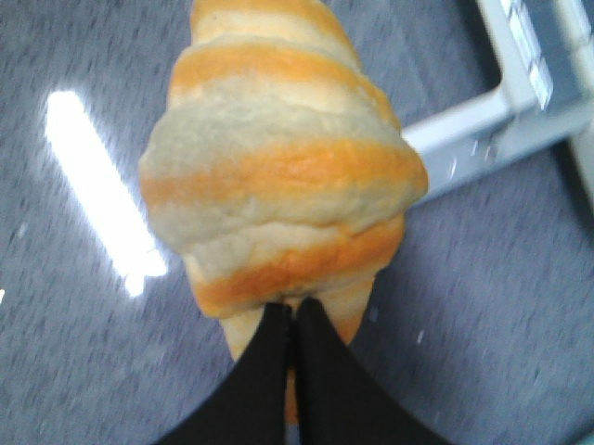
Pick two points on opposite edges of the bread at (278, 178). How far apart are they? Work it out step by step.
Physical size: about 10.3 cm
Endpoints: (192, 34), (361, 316)
Apparent size = sqrt((361 - 192)^2 + (316 - 34)^2) = 329 px
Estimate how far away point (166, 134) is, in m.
0.12
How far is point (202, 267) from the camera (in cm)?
12.7
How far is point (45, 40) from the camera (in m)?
0.23
